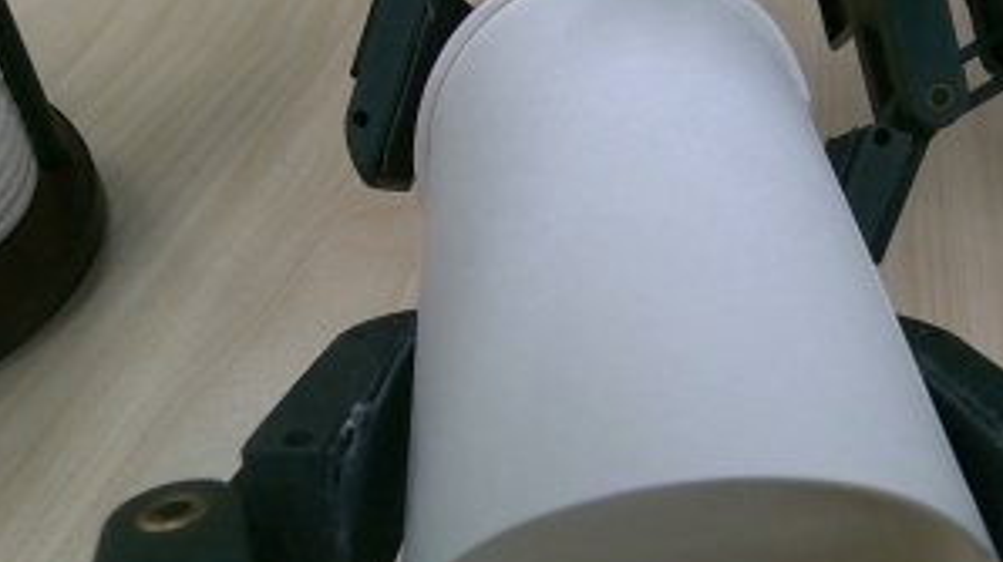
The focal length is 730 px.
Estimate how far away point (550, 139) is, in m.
0.080
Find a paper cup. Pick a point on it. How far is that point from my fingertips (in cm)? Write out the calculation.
Where the fingertips would meet: pixel (635, 358), depth ≈ 11.2 cm
Paper cup: pixel (701, 550), depth ≈ 5.8 cm
Ahead = object depth − fingertip depth = 5.8 − 11.2 = -5.4 cm
Right of the fingertips ≈ 0.0 cm
Down from the fingertips ≈ 1.2 cm
Straight-line distance = √(ahead² + right² + down²) = √((-5.4)² + 0.0² + 1.2²) = 5.5 cm
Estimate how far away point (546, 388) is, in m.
0.061
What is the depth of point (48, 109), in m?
0.179
